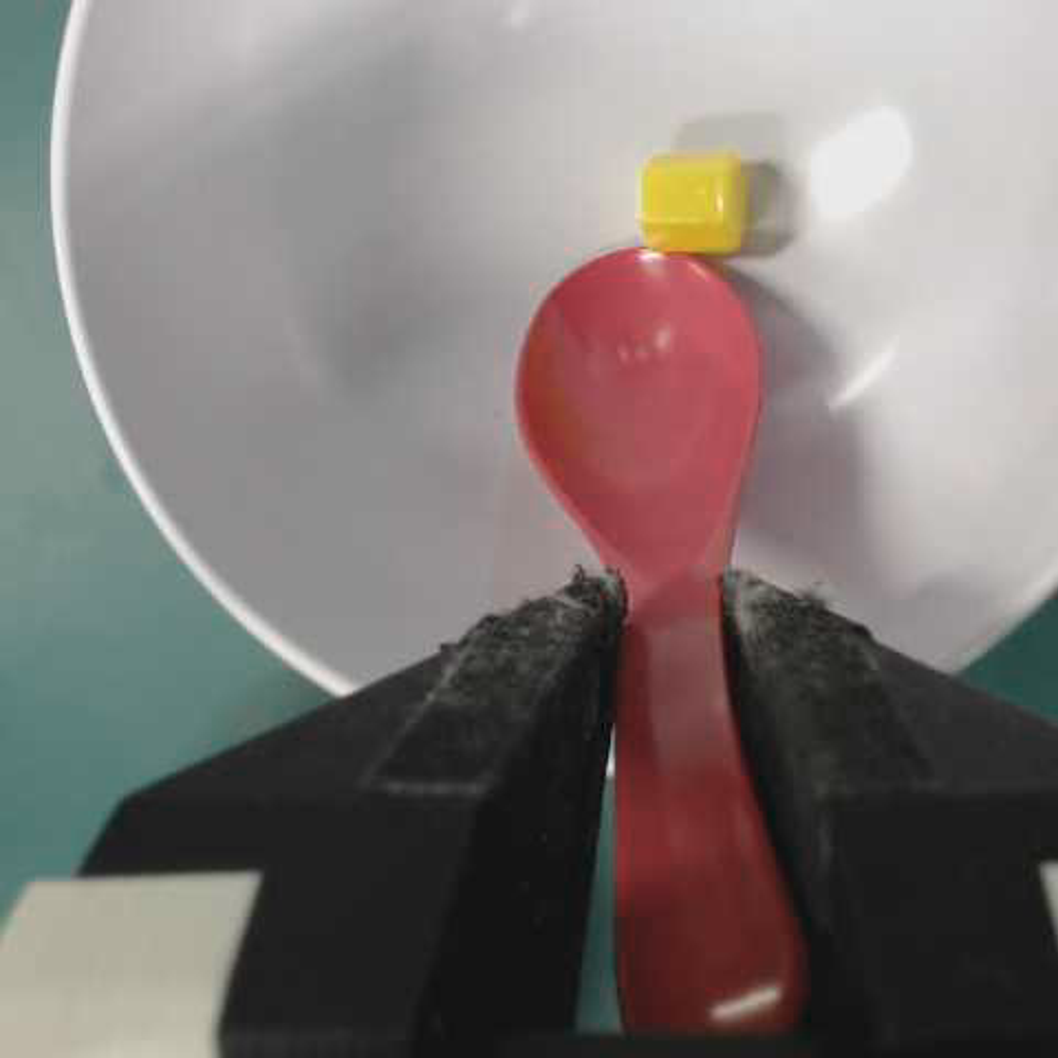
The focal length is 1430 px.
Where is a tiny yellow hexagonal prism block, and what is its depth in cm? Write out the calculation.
Pixel: (693, 192)
Opposite edges: (640, 202), (746, 202)
Size in pixels = 746 - 640 = 106 px
True size ≈ 1.6 cm
Distance = focal length * true size / size in pixels = 1430 * 1.6 / 106 = 21.6 cm
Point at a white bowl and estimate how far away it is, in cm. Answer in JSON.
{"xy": [325, 203], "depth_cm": 21.9}
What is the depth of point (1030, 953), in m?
0.075
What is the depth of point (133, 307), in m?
0.195
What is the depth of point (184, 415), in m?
0.198
